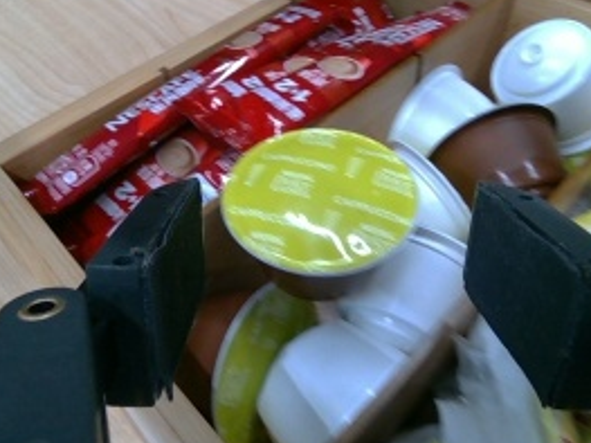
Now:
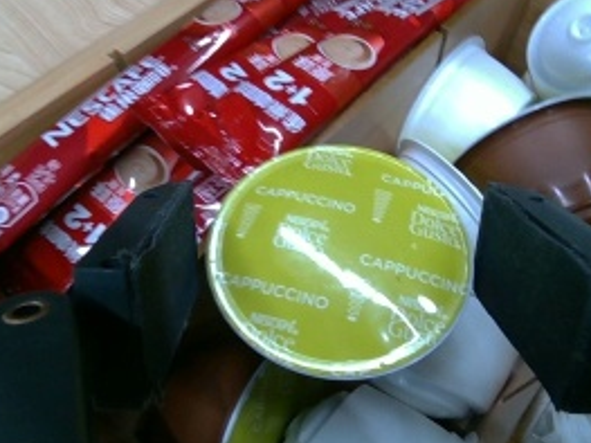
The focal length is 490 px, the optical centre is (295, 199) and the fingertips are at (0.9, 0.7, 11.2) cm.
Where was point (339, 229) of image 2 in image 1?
[320, 180]
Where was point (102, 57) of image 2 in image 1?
[153, 71]
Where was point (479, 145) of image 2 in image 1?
[447, 140]
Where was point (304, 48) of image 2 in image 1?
[307, 65]
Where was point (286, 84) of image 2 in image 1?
[290, 87]
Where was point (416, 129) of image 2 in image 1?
[401, 133]
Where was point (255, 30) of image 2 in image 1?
[271, 54]
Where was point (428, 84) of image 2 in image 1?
[409, 98]
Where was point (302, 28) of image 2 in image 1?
[309, 53]
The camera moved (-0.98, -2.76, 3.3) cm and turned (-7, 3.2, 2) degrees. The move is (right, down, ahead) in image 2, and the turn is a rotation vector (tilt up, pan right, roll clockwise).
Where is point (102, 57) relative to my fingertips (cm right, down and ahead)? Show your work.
Same point in image 1: (153, 71)
Lens distortion: small
With the camera's turn undone = (153, 71) rotated by (7, -3.2, -2) degrees = (111, 7)
Parallax in y = 7 - 57 = -50 px
Pixels from centre = 7 - 199 = -192 px
Depth = (focal length * move down - pixels from centre * move ahead) / parallax = (490 * (-2.76) - (-192) * 3.3) / (-50) = (-1352.4 - (-633.6)) / (-50) = -718.8 / (-50) = 14.4 cm
Right of the camera = (x - centre x) * depth / focal length = (102 - 295) * 14.4 / 490 = -5.7 cm
Down from the camera = (y - centre y) * depth / focal length = (57 - 199) * 14.4 / 490 = -4.2 cm
From the fingertips = (right, down, depth) - fingertips = (-5.7, -4.2, 14.4) - (0.9, 0.7, 11.2) = (-6.6, -4.9, 3.2) cm
Between the fingers? no
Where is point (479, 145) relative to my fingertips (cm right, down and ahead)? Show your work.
Same point in image 1: (447, 140)
Lens distortion: small
With the camera's turn undone = (447, 140) rotated by (7, -3.2, -2) degrees = (417, 75)
Parallax in y = 75 - 145 = -70 px
Pixels from centre = 75 - 199 = -124 px
Depth = (focal length * move down - pixels from centre * move ahead) / parallax = (490 * (-2.76) - (-124) * 3.3) / (-70) = (-1352.4 - (-409.2)) / (-70) = -943.2 / (-70) = 13.5 cm
Right of the camera = (x - centre x) * depth / focal length = (479 - 295) * 13.5 / 490 = 5.1 cm
Down from the camera = (y - centre y) * depth / focal length = (145 - 199) * 13.5 / 490 = -1.5 cm
From the fingertips = (right, down, depth) - fingertips = (5.1, -1.5, 13.5) - (0.9, 0.7, 11.2) = (4.2, -2.2, 2.3) cm
Between the fingers? no
